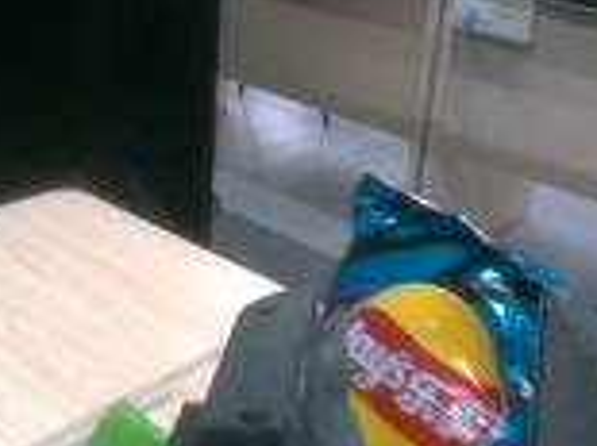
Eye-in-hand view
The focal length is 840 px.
Q1. Check whether the surface at (510, 151) lies at a greater depth than the surface at (13, 324).
A1. yes

Q2. Find the depth of the surface at (259, 124). Answer in m.
A2. 2.7

Q3. How far from the camera would you say the surface at (25, 32) is? Answer in m.
A3. 1.5

Q4. The surface at (456, 240) to the surface at (259, 124), how far? Answer in m.
A4. 2.5

Q5. Give an estimate of the distance between the surface at (302, 236) and the surface at (144, 186). Answer in m.
A5. 0.5

Q6. Could you estimate how far the surface at (302, 236) is from the camera? Answer in m.
A6. 2.0

Q7. Where along the depth axis is the surface at (144, 186), counting from the camera? Answer in m.
A7. 1.6

Q8. I'd like to know the distance between the surface at (510, 151) and the surface at (25, 32). Answer in m.
A8. 0.9

